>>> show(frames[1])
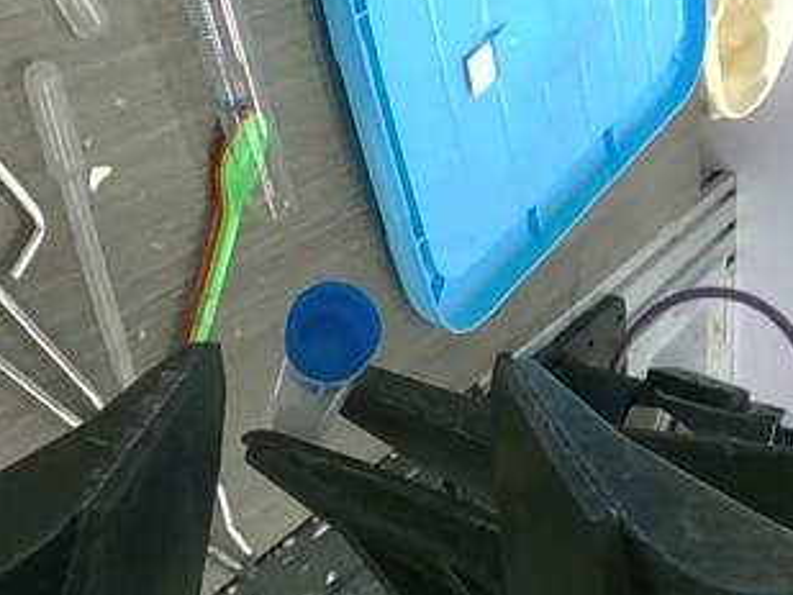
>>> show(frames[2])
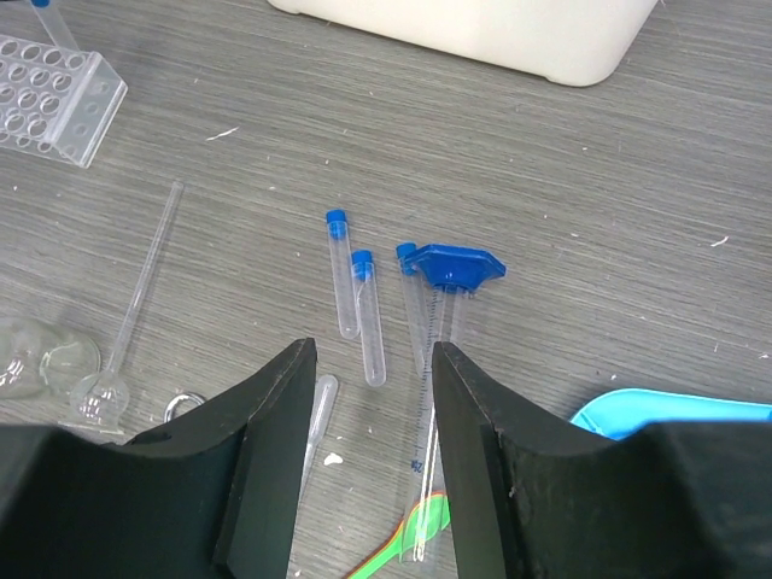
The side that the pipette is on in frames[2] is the left.
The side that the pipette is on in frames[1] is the left.
